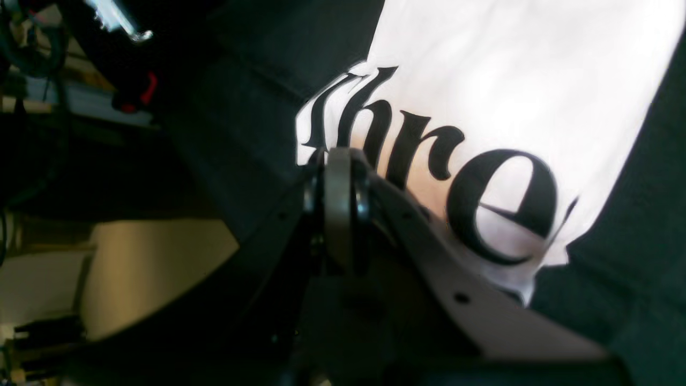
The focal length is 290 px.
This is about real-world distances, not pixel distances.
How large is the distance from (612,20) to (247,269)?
7.91 inches

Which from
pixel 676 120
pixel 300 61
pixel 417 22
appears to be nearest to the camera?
pixel 676 120

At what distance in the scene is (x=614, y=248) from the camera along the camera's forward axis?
14.9 centimetres

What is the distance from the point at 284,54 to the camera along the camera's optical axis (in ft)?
0.974

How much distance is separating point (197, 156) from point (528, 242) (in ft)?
1.293

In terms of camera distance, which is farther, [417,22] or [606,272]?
[417,22]

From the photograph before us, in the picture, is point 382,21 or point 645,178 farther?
point 382,21

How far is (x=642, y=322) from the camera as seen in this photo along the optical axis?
0.143m

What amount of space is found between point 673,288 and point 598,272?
2.9cm

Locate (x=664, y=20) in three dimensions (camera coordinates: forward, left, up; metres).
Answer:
(0.132, -0.149, 0.080)

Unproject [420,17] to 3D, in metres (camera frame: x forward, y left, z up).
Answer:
(0.205, -0.054, 0.123)

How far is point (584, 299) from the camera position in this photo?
0.506ft

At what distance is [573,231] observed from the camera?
0.155 metres

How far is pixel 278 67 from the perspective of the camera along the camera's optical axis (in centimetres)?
30.1

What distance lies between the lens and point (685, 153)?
0.443 ft

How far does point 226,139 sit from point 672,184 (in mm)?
378

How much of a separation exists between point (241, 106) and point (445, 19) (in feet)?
0.777

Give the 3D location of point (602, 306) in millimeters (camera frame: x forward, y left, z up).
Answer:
(151, -134, -59)

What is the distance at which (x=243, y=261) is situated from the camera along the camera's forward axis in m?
0.067

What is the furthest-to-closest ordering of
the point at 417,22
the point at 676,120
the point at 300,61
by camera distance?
the point at 300,61 > the point at 417,22 > the point at 676,120

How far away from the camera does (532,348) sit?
4.6cm

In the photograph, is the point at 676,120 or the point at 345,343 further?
the point at 345,343
